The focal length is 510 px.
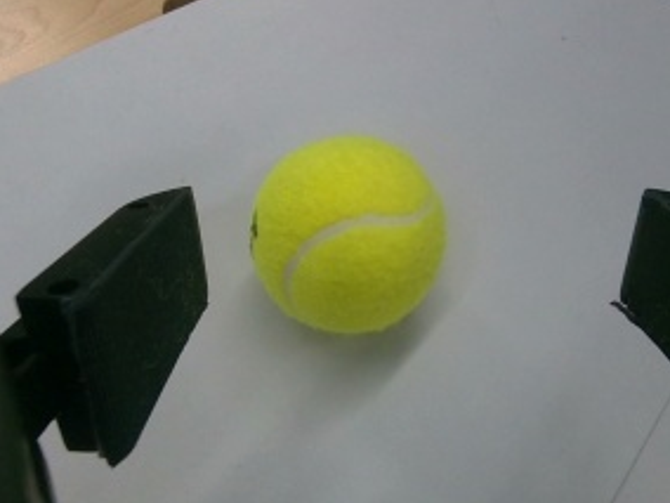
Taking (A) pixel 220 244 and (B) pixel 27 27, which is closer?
(A) pixel 220 244

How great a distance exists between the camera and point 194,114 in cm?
24.4

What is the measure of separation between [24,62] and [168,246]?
10.06 inches

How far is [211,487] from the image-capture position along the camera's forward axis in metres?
0.16

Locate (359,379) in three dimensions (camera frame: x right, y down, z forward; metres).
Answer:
(0.009, 0.046, 0.183)

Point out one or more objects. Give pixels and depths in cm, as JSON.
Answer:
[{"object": "tennis ball", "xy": [350, 234], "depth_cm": 14.6}]

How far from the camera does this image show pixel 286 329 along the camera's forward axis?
0.19m

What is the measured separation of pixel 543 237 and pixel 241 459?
0.511 ft

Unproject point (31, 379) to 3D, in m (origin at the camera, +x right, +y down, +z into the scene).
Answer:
(-0.038, 0.016, 0.068)

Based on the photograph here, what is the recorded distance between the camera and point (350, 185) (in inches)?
5.84

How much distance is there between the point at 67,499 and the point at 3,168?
0.442 feet

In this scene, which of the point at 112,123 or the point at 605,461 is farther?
the point at 112,123

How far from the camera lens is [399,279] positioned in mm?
153

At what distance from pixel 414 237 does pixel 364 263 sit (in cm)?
1.7

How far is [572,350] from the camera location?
0.20m

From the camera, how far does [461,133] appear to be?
0.836ft

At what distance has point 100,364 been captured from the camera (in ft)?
0.23

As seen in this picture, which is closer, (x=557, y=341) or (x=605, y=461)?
(x=605, y=461)
